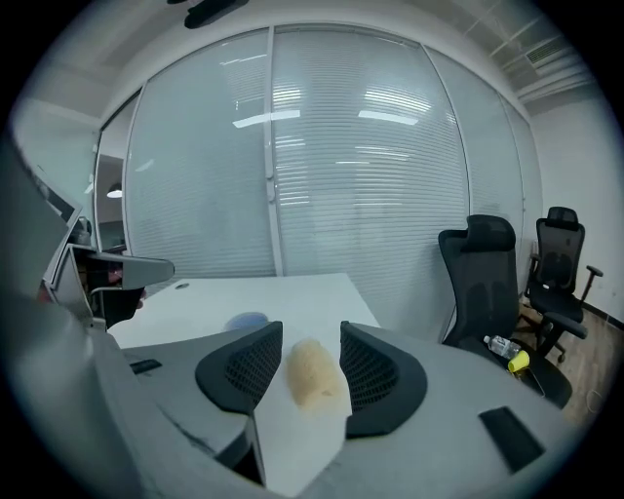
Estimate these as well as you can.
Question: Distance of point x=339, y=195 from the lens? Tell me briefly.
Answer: About 56.1 cm.

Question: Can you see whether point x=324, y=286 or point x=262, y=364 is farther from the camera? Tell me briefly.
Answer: It would be point x=324, y=286.

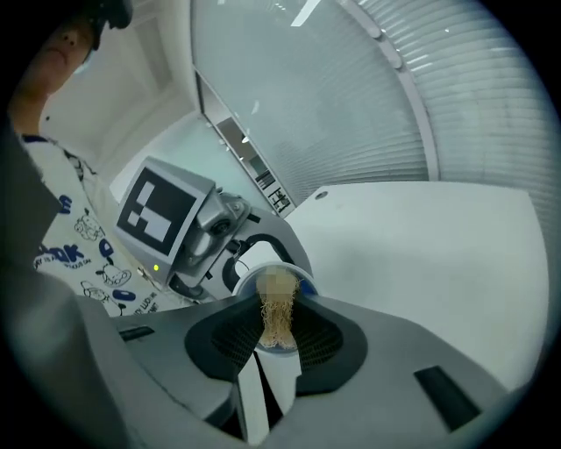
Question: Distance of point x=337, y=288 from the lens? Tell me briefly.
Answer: About 22.2 cm.

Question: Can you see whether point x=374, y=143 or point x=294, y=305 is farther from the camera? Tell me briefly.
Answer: It would be point x=374, y=143.

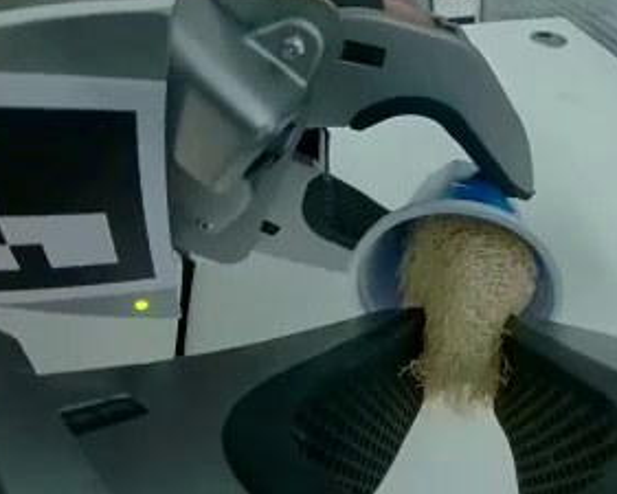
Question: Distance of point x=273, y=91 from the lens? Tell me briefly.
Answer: About 6.8 cm.

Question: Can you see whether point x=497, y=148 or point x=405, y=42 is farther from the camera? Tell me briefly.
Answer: It would be point x=497, y=148.

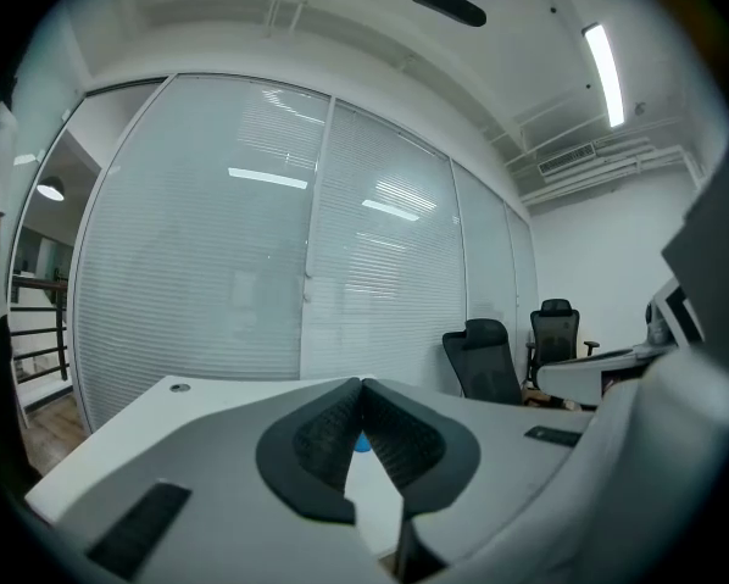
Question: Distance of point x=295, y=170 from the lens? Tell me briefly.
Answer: About 69.5 cm.

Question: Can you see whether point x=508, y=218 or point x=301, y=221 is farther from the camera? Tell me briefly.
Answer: It would be point x=508, y=218.

